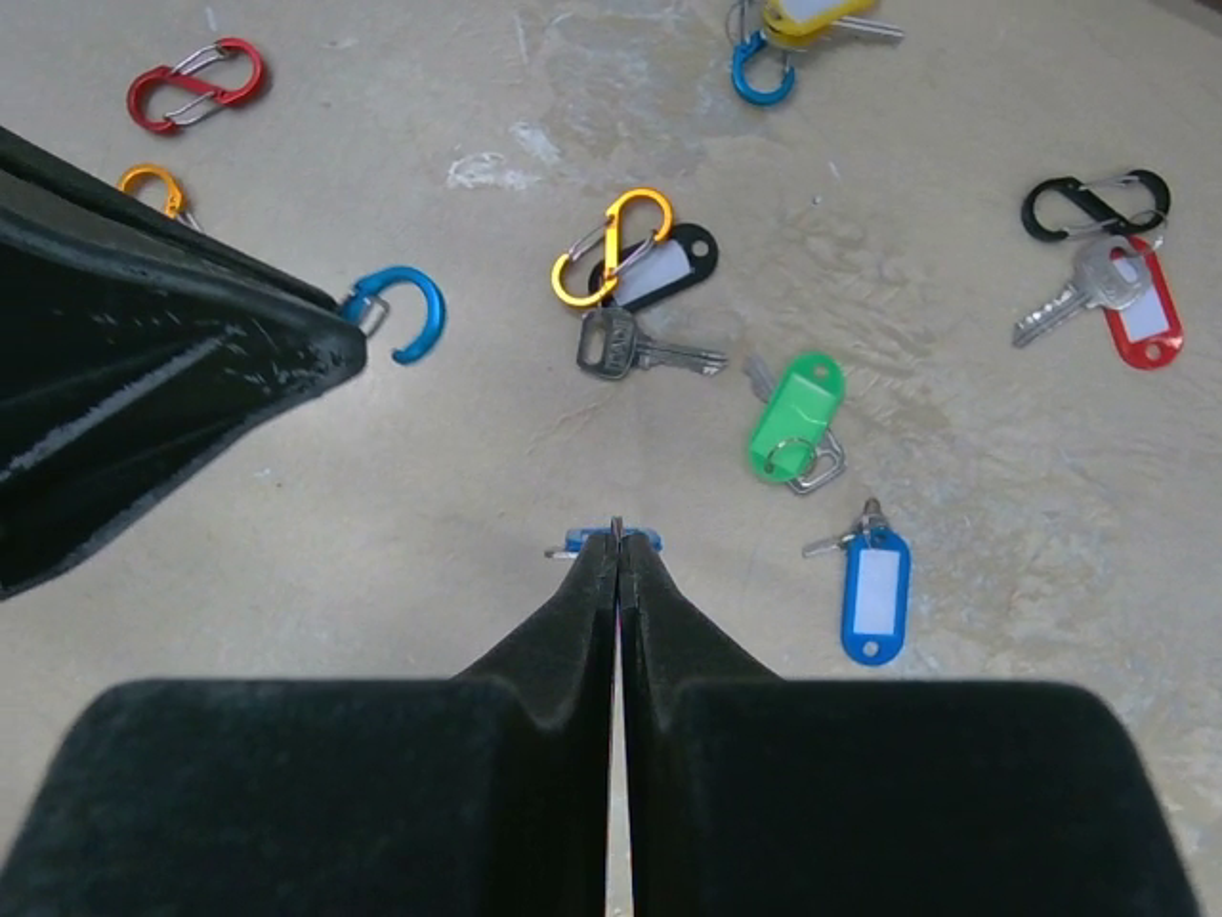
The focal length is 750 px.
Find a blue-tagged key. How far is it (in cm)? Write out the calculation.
Location: (871, 625)
Edges: (847, 532), (899, 650)
Size in the image = sqrt((899 - 847)**2 + (650 - 532)**2) = 129 px
Physical size ~ 4.5 cm
Depth = focal length * physical size / size in the image = 750 * 4.5 / 129 = 26.2 cm
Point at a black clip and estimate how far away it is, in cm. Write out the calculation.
Location: (1093, 205)
Edges: (1021, 212), (1170, 200)
Size in the image = sqrt((1170 - 1021)**2 + (212 - 200)**2) = 149 px
Physical size ~ 5.2 cm
Depth = focal length * physical size / size in the image = 750 * 5.2 / 149 = 26.2 cm
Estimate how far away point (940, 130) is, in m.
0.269
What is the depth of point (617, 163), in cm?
27.0
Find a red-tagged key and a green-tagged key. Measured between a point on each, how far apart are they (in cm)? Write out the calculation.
Red-tagged key: at (1148, 333), depth ~ 26.5 cm
Green-tagged key: at (799, 411), depth ~ 26.4 cm
Difference across the image ~ 12.9 cm
Depth difference = 26.5 - 26.4 = 0.1 cm
Total distance = sqrt(difference across the image**2 + depth difference**2) = sqrt(12.9**2 + 0.1**2) = 12.9 cm
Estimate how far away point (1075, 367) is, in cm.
26.8
